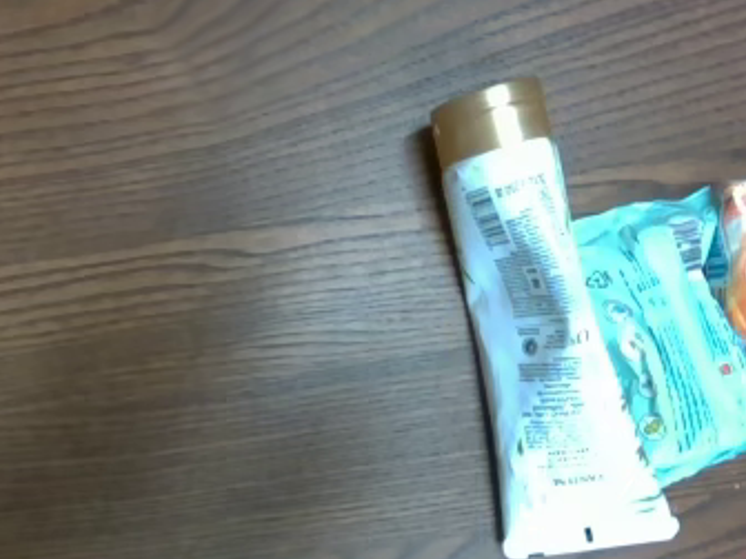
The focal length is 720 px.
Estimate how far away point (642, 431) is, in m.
0.32
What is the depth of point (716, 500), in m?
0.35
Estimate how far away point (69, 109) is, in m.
0.33
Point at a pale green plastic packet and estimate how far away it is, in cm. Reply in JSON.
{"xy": [700, 395], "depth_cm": 31.6}
